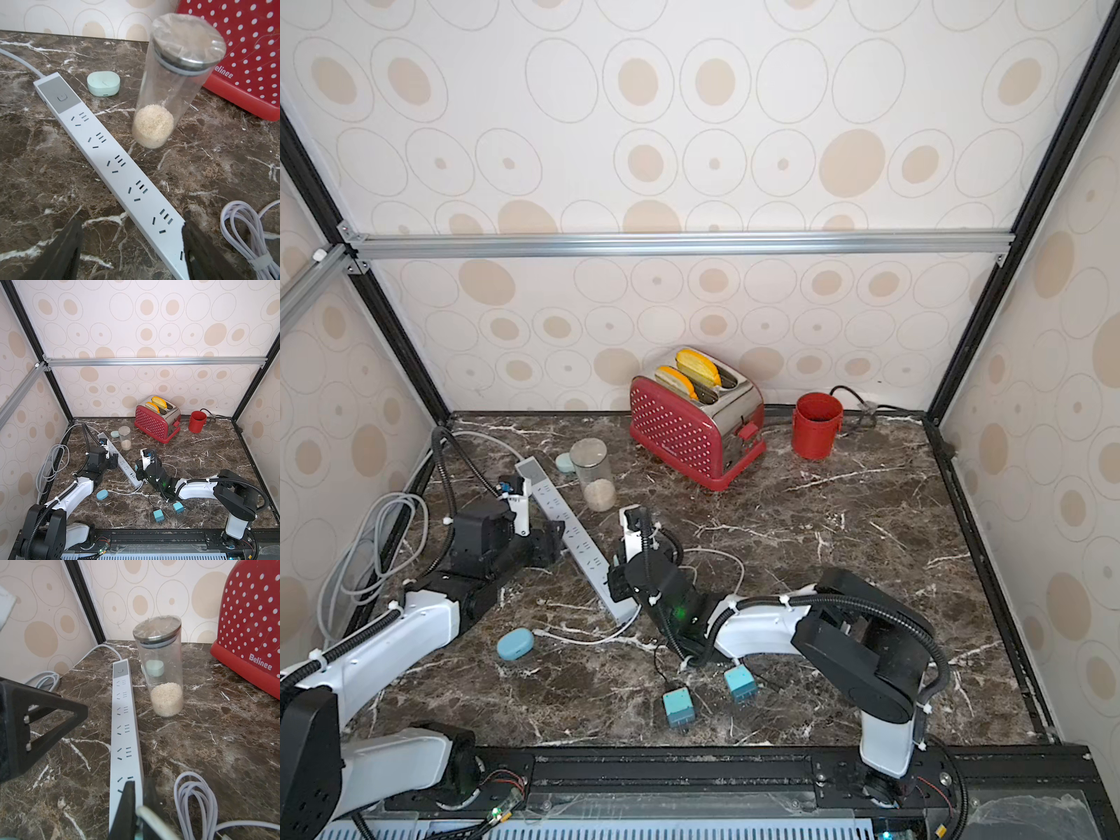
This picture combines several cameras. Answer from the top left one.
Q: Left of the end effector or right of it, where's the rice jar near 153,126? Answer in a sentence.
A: For the rice jar near 153,126, it's right.
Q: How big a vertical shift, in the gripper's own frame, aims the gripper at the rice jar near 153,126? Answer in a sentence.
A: Jog 0.7 centimeters up.
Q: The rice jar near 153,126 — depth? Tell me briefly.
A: Around 21.1 centimeters.
